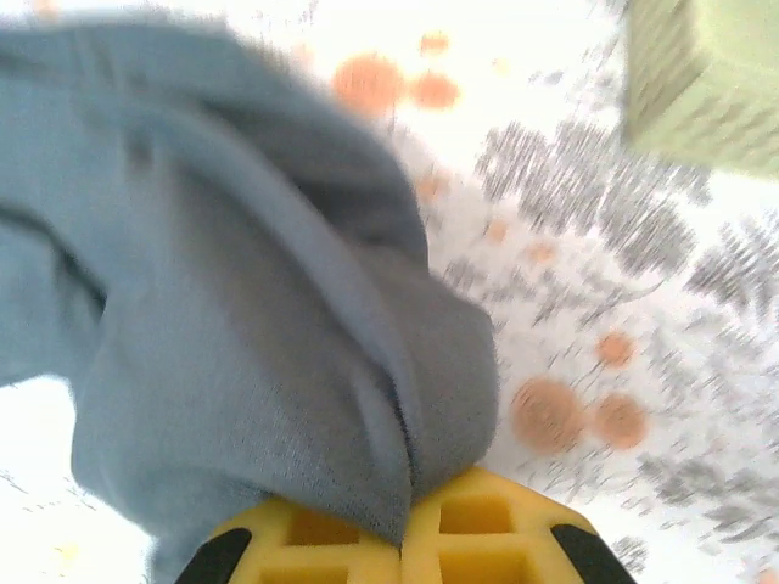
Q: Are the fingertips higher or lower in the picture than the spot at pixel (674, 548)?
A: Higher.
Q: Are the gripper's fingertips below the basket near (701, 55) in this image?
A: Yes.
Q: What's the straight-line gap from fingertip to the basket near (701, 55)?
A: About 9.6in.
